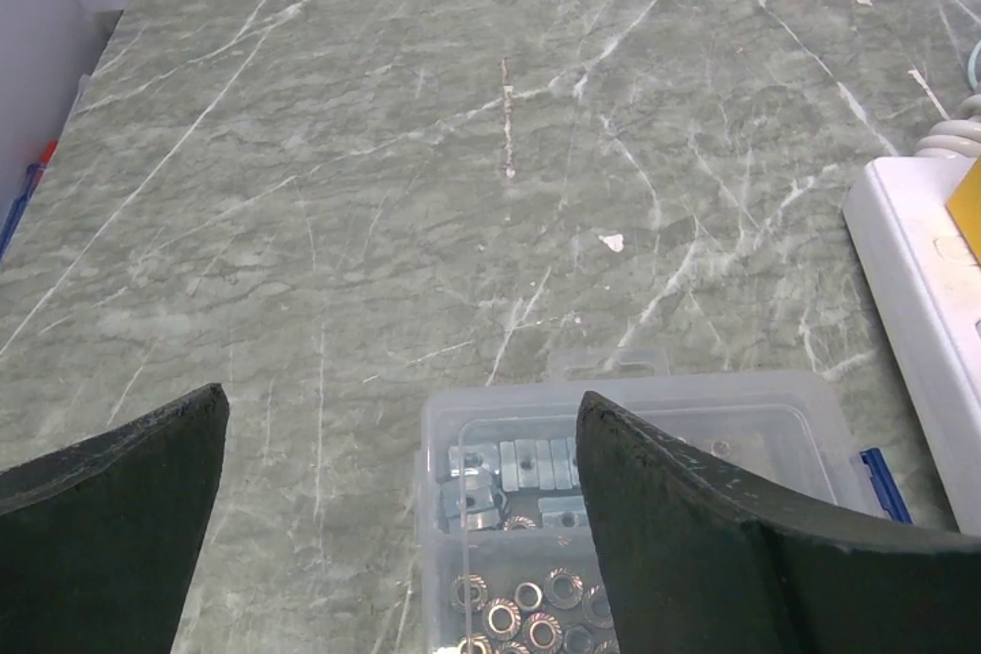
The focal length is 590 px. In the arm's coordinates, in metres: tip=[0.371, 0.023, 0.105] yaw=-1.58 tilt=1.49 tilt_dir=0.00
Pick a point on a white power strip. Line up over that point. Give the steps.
White power strip: pixel (942, 307)
Where the gripper would land: (434, 511)
Error right in the image ~ 0.181 m
Error up in the image ~ 0.052 m
Image right, in the arm's axes = (cos(yaw), sin(yaw)) = (cos(-1.58), sin(-1.58)) = (-0.009, -1.000)
Image up, in the arm's axes = (-sin(yaw), cos(yaw)) = (1.000, -0.009)
Move = error right * image right + error up * image up = 0.181 * (-0.009, -1.000) + 0.052 * (1.000, -0.009) = (0.050, -0.181) m
Goal = tip + move = (0.371, 0.023) + (0.050, -0.181) = (0.421, -0.158) m
Distance to move = sqrt(0.050**2 + (-0.181)**2) = 0.188 m
Lined up to begin with (within 0.02 m)? 0.188 >= 0.02, so no
